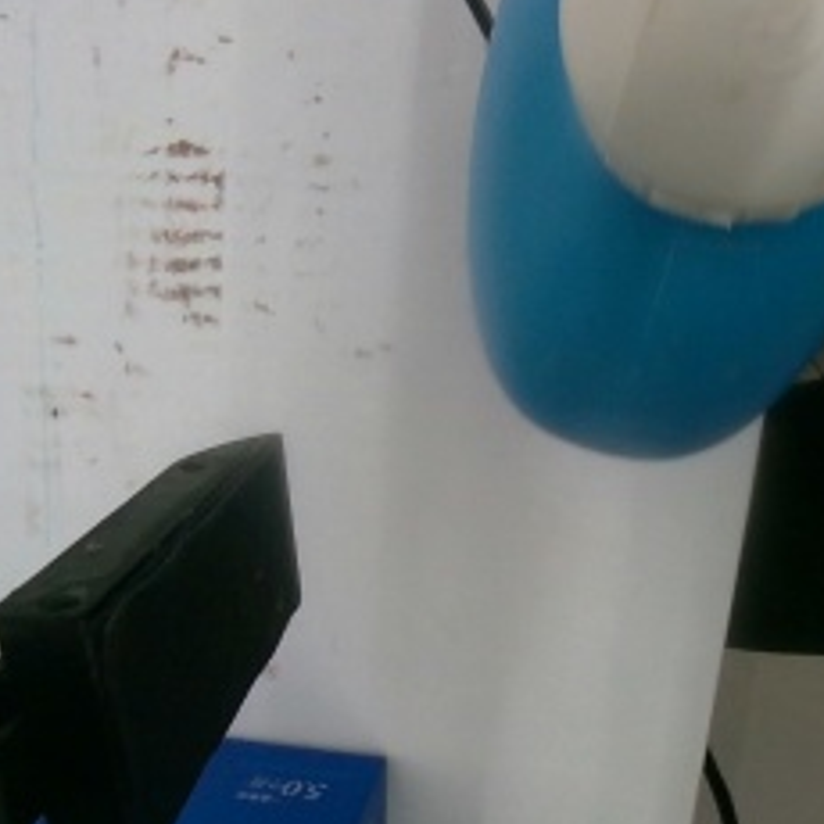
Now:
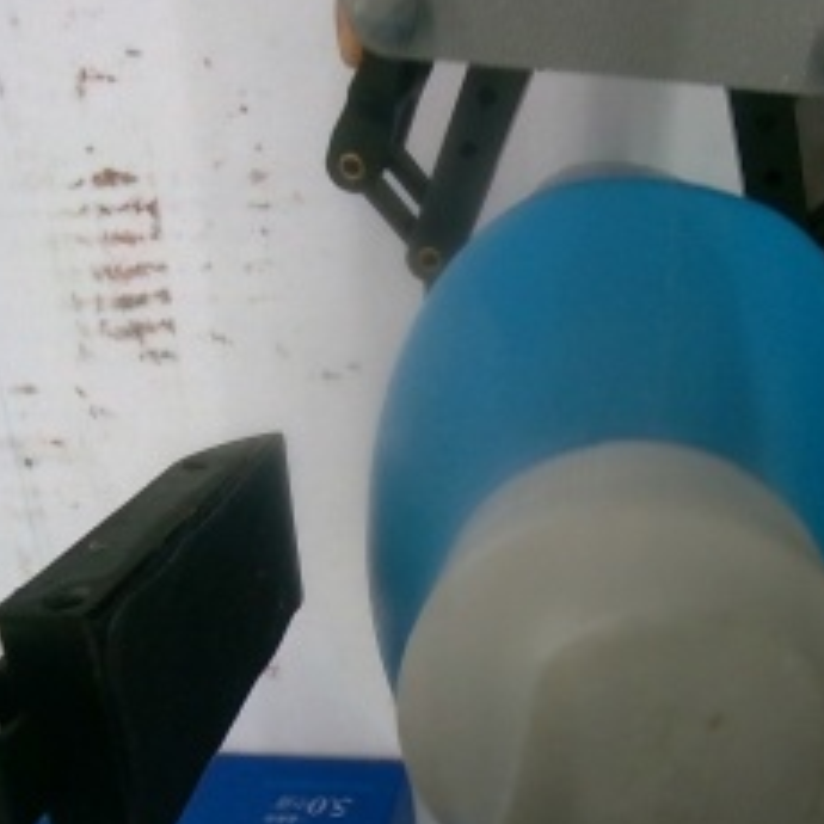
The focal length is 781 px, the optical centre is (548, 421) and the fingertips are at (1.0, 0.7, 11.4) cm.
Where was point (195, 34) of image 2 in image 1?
[285, 28]
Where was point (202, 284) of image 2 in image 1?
[253, 255]
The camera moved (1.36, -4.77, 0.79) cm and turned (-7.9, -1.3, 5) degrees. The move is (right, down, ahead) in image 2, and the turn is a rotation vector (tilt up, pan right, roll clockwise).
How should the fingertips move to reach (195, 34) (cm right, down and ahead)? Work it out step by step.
Same point in image 1: (285, 28)
Lens distortion: small
With the camera's turn undone = (285, 28) rotated by (7.9, 1.3, -5) degrees = (243, -87)
Shift in y = -87 - 34 = -121 px
Pixels from centre = -87 - 421 = -508 px
Depth = (focal length * move down - pixels from centre * move ahead) / shift = (781 * (-4.77) - (-508) * 0.79) / (-121) = (-3725.37 - (-401.32)) / (-121) = -3324.05 / (-121) = 27.5 cm
Right of the camera ~ -12.6 cm
Down from the camera ~ -13.8 cm
From the fingertips = (right, down, depth) - fingertips = (-12.6, -13.8, 27.5) - (1.0, 0.7, 11.4) = (-13.6, -14.5, 16.1) cm
Between the fingers? no
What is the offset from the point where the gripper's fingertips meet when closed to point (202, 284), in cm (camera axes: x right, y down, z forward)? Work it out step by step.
Same point in image 1: (253, 255)
Lens distortion: small
With the camera's turn undone = (253, 255) rotated by (7.9, 1.3, -5) degrees = (244, 167)
Shift in y = 167 - 284 = -117 px
Pixels from centre = 167 - 421 = -254 px
Depth = (focal length * move down - pixels from centre * move ahead) / shift = (781 * (-4.77) - (-254) * 0.79) / (-117) = (-3725.37 - (-200.66)) / (-117) = -3524.71 / (-117) = 30.1 cm
Right of the camera = (x - centre x) * depth / focal length = (202 - 548) * 30.1 / 781 = -13.3 cm
Down from the camera = (y - centre y) * depth / focal length = (284 - 421) * 30.1 / 781 = -5.3 cm
From the fingertips = (right, down, depth) - fingertips = (-13.3, -5.3, 30.1) - (1.0, 0.7, 11.4) = (-14.3, -6.0, 18.7) cm
Between the fingers? no
